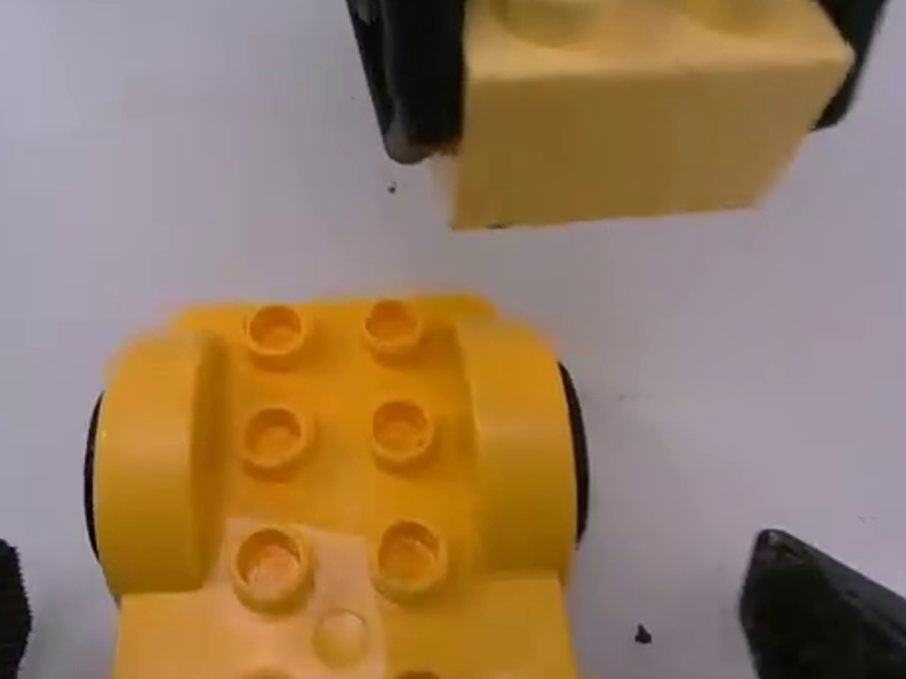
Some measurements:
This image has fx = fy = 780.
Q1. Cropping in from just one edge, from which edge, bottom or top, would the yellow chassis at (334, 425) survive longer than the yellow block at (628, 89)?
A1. Top.

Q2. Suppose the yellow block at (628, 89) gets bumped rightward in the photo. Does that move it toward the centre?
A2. No.

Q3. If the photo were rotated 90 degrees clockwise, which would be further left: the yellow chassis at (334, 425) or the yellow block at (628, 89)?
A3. The yellow chassis.

